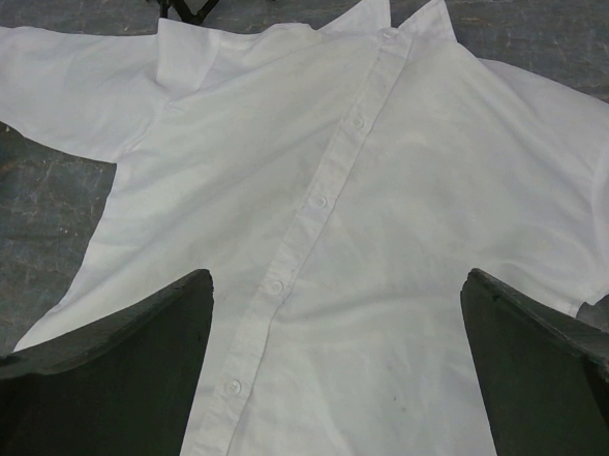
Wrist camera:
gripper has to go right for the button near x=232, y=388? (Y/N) N
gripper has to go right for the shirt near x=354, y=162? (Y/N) Y
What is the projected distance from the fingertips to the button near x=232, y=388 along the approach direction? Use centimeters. Estimated 4.3 centimeters.
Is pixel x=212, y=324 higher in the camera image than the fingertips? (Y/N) N.
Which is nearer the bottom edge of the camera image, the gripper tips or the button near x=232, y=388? The button near x=232, y=388 is closer to the bottom edge than the gripper tips.
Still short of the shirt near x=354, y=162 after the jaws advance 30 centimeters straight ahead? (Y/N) N
